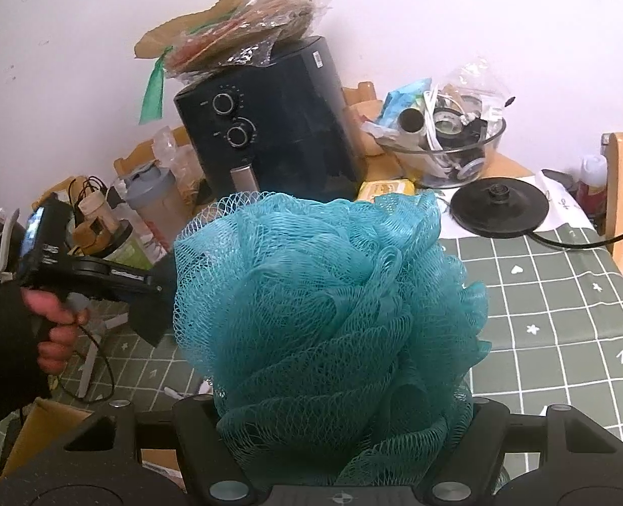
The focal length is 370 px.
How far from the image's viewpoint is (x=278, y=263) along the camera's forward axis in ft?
0.259

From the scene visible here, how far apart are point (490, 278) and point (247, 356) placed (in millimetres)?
416

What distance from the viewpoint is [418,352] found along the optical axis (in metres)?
0.079

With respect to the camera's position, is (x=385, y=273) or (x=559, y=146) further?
(x=559, y=146)

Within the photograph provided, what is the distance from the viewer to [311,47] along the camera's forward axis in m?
0.515

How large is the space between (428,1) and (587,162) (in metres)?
0.475

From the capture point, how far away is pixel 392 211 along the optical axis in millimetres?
94

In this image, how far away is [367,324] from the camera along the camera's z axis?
2.94 inches

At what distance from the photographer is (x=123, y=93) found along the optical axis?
957 mm

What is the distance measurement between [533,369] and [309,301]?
1.106 feet

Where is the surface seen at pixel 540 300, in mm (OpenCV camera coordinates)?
(259, 49, 372)

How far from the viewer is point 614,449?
53 mm

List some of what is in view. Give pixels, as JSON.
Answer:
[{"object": "glass bowl", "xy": [448, 153]}, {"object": "teal mesh bath pouf", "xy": [331, 320]}]

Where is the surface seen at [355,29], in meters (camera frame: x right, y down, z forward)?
(0.084, -0.490, 0.720)

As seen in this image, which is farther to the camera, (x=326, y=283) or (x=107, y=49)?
(x=107, y=49)

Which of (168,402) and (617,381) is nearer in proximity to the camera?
(617,381)

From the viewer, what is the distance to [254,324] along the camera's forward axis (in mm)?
78

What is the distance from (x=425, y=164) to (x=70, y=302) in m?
0.516
